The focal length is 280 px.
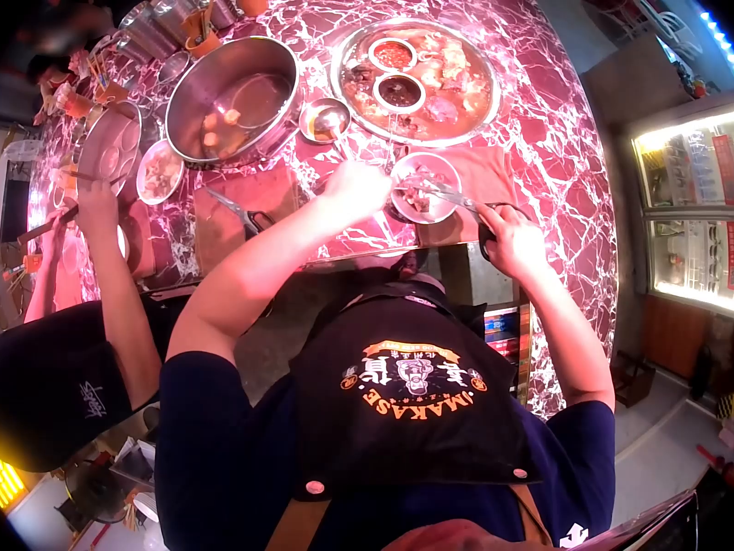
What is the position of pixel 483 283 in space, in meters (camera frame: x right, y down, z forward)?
(0.624, 0.042, 1.425)

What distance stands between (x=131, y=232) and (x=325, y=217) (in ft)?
2.285

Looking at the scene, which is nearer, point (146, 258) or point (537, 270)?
point (537, 270)

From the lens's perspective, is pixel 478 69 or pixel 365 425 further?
pixel 478 69

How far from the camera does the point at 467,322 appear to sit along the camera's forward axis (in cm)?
67.4

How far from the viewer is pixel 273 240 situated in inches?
12.92

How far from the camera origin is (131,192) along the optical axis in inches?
22.41

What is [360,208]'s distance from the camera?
36.2cm

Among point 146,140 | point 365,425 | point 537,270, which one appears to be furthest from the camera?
point 146,140

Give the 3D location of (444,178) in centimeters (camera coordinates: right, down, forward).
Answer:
(16.9, -21.2, 57.6)

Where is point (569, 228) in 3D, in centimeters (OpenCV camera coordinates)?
(55.7, -13.2, 62.1)

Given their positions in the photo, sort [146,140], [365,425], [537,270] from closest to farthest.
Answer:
[365,425], [537,270], [146,140]

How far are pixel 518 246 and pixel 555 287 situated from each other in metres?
0.085

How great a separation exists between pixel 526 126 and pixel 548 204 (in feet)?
0.736

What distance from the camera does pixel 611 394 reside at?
275 mm

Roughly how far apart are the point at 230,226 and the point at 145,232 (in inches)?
12.09

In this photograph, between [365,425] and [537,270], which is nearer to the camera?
[365,425]

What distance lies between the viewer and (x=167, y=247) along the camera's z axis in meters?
0.622

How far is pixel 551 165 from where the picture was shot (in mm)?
605

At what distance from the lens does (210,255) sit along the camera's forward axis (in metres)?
0.621

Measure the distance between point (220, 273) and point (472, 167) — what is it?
58.0cm

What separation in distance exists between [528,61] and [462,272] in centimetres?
107.9

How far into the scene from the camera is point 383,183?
0.370 metres
